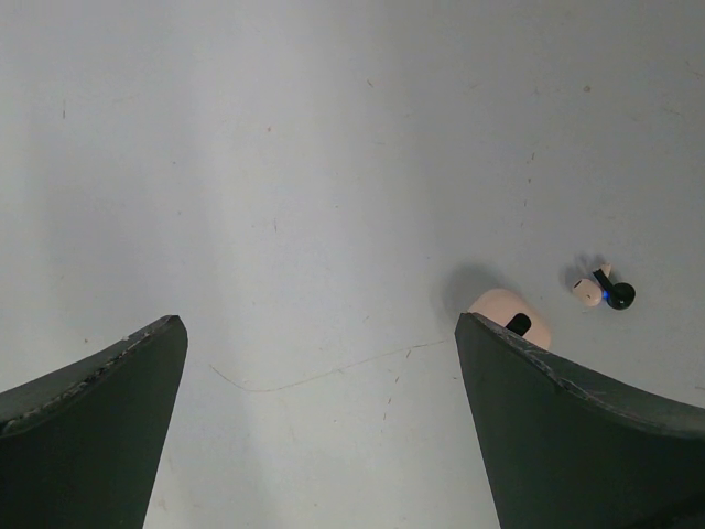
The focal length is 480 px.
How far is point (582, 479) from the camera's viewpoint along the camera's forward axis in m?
0.08

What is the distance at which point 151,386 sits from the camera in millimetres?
122

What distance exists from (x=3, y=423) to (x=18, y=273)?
32.3cm

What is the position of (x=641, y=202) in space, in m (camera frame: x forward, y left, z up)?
(0.324, -0.191, 0.041)

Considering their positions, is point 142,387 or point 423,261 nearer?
point 142,387

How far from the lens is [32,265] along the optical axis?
33.0 cm

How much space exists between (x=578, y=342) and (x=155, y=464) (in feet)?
0.94

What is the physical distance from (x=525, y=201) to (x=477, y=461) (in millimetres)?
180

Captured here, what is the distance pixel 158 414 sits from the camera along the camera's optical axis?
0.13 meters

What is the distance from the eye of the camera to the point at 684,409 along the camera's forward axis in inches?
3.18

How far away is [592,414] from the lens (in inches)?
3.14

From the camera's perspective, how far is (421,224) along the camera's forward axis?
12.85 inches

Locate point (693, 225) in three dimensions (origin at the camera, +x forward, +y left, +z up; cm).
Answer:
(32.4, -22.4, 2.6)

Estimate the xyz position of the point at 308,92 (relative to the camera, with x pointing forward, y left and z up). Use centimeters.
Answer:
(32.6, 3.1, 11.9)

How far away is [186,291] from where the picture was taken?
1.078 feet

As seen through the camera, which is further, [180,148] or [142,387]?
[180,148]

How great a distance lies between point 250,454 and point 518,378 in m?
0.27

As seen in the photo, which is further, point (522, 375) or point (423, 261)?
point (423, 261)

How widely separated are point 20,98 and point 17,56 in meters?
0.03

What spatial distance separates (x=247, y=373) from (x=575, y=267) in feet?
0.77

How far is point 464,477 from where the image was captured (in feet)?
1.08
